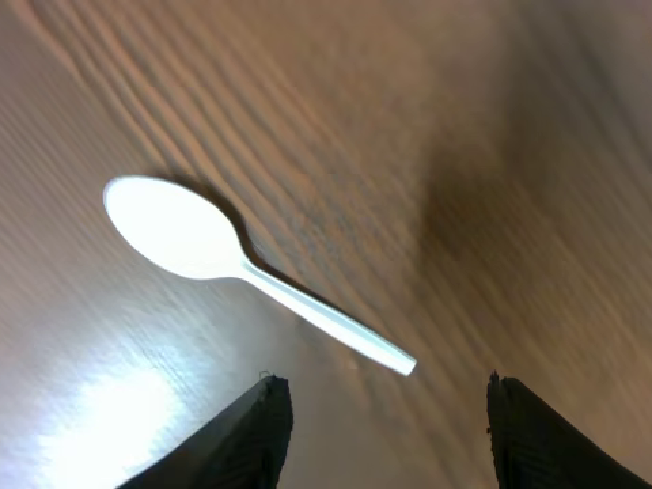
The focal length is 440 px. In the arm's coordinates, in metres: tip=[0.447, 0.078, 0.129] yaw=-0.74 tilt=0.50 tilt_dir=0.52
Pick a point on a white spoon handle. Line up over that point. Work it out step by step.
White spoon handle: pixel (334, 323)
Where the gripper would land: (340, 313)
Gap right in the image ≈ -0.003 m
Gap up in the image ≈ -0.006 m
Image right, in the arm's axes = (cos(yaw), sin(yaw)) = (cos(-0.74), sin(-0.74)) = (0.738, -0.674)
Image up, in the arm's axes = (-sin(yaw), cos(yaw)) = (0.674, 0.738)
Move = gap right × image right + gap up × image up = -0.003 × (0.738, -0.674) + (-0.006) × (0.674, 0.738) = (-0.006, -0.002) m
Target = tip + move = (0.447, 0.078) + (-0.006, -0.002) = (0.441, 0.076) m
Length of the move = √((-0.006)² + (-0.002)²) = 0.006 m
Already lined up (within 0.02 m)? 0.006 < 0.02, so yes
